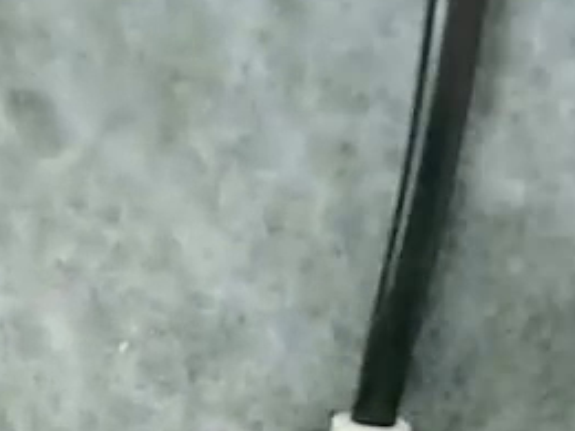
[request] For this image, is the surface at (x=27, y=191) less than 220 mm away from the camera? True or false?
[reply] true
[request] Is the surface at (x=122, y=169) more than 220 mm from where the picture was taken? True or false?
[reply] false
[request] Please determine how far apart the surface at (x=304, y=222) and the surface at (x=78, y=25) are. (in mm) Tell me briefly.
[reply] ~29 mm
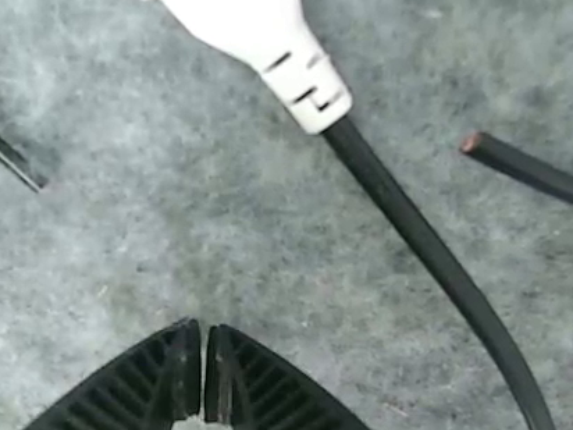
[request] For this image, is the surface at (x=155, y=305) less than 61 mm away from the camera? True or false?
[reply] false
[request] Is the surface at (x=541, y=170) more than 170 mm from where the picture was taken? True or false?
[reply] false
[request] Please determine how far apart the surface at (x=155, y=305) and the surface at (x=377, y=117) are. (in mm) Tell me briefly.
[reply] ~55 mm
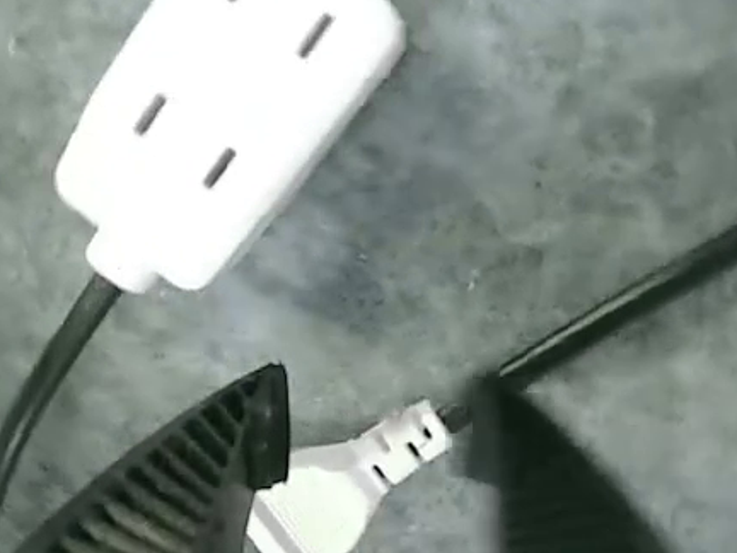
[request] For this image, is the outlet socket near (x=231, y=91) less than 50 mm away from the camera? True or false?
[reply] false
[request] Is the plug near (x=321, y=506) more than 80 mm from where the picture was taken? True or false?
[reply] true
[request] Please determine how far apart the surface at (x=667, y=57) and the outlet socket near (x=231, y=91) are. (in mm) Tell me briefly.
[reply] ~65 mm
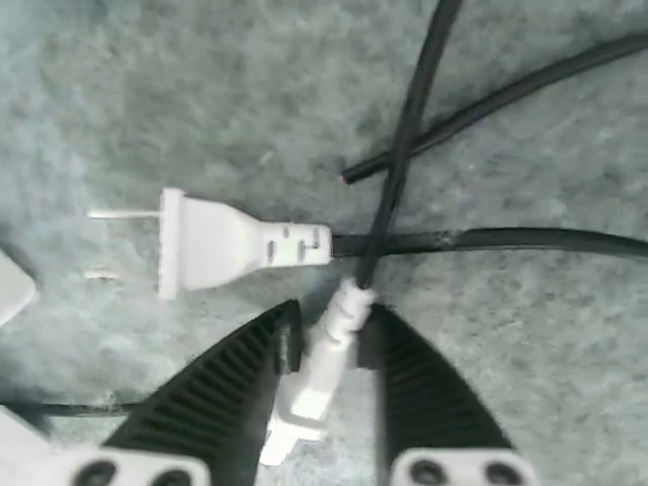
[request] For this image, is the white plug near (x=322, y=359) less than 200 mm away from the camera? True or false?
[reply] true
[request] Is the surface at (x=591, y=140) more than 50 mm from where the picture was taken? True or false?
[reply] true
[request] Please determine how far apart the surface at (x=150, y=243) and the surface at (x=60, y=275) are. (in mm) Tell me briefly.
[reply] ~28 mm
